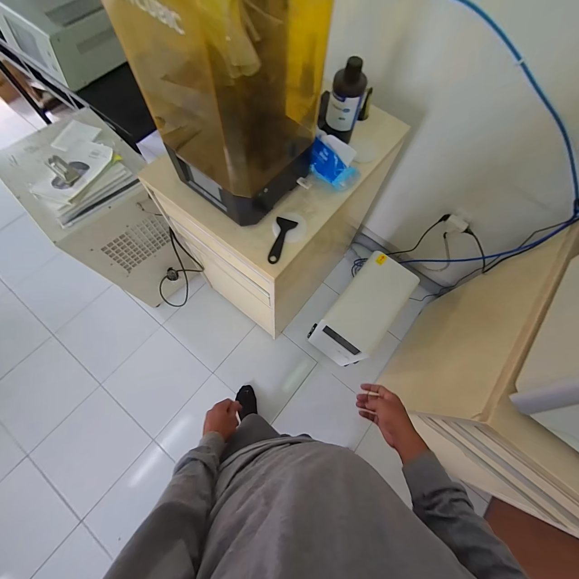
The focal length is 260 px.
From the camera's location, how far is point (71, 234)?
832 mm

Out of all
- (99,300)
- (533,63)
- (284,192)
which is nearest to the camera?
(284,192)

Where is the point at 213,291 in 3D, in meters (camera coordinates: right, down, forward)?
(-0.423, 0.014, 1.459)

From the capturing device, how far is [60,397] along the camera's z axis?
4.894ft

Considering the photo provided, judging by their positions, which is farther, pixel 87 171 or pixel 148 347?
pixel 148 347

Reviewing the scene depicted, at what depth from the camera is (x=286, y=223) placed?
687 mm

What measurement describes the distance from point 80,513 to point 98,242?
118.2 cm

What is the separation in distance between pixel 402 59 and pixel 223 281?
1.178m

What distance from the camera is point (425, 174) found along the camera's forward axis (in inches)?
43.14

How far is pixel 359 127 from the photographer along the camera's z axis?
847 millimetres

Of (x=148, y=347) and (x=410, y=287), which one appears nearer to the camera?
(x=410, y=287)

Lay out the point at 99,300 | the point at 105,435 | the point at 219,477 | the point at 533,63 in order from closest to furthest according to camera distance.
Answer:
1. the point at 219,477
2. the point at 533,63
3. the point at 105,435
4. the point at 99,300

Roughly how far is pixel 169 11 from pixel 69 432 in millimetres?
1575

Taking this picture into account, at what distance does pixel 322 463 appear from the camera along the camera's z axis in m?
0.372

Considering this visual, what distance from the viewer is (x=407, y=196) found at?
4.026 ft

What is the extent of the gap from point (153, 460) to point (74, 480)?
0.322 m

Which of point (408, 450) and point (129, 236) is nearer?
point (408, 450)

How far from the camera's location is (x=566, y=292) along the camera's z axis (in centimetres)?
61.1

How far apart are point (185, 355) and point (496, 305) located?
1387mm

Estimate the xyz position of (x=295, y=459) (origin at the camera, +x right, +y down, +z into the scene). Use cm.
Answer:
(0.8, 24.7, 38.1)

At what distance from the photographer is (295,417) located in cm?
134.8

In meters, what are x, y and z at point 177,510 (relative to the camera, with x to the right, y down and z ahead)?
(-0.154, 0.303, 0.359)

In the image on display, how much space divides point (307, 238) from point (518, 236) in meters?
0.831
